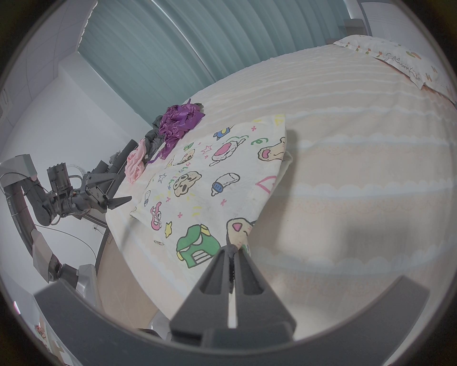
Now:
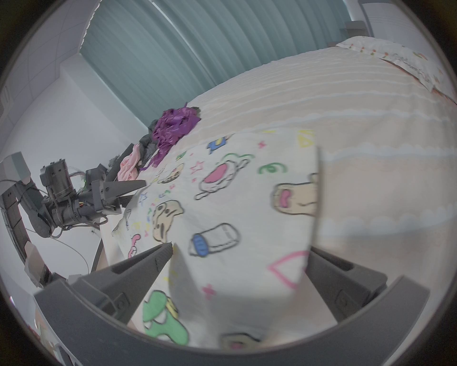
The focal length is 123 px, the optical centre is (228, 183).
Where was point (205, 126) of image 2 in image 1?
[210, 121]
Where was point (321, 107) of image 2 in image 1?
[309, 105]
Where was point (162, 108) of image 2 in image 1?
[165, 105]
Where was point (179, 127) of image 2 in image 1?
[185, 122]
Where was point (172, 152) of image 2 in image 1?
[179, 145]
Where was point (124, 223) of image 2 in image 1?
[142, 202]
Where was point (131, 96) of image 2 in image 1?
[131, 93]
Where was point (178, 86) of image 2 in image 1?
[178, 82]
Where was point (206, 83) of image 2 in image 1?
[205, 78]
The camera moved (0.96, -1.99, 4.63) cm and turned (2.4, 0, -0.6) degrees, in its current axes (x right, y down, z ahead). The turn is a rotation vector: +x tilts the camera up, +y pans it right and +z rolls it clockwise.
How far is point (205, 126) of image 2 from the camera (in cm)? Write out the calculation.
In image 1: (210, 121)
Lens distortion: small
Corrected for the turn = (210, 121) rotated by (-2.4, 0, 0.6) degrees = (211, 127)
Parallax in x = 211 - 205 = 6 px, too small to triangulate
Estimated depth ≈ 34.2 cm
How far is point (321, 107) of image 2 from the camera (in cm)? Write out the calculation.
In image 1: (309, 105)
Lens distortion: too large to triangulate
Estimated depth ≈ 14.7 cm
